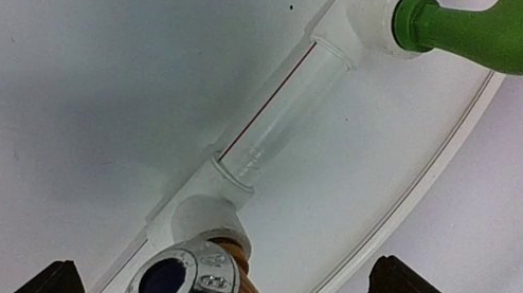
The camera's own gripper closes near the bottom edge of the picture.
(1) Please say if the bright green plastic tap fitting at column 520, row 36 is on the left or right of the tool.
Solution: Right.
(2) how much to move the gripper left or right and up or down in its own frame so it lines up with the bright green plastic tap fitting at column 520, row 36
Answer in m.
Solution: 0.101 m to the right / 0.064 m up.
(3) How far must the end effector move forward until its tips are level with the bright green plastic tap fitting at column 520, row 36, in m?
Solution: 0.035 m.
